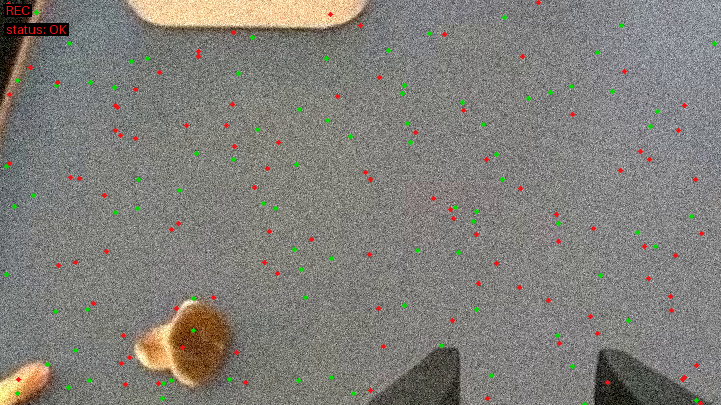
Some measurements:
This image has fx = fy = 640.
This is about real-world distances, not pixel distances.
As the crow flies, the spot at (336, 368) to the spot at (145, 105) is 16.5 cm.
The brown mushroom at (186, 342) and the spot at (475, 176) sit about 13.8 cm from each other.
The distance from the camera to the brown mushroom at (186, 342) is 24.8 cm.
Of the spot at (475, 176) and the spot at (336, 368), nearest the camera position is the spot at (336, 368).
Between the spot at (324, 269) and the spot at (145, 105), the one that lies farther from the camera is the spot at (145, 105).
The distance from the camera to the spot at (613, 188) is 27.5 cm.
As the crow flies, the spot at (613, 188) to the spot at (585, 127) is 3.6 cm.
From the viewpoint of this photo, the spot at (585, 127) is 29.5 cm away.
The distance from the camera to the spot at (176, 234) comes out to 29.2 cm.
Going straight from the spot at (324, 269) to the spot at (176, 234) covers 6.7 cm.
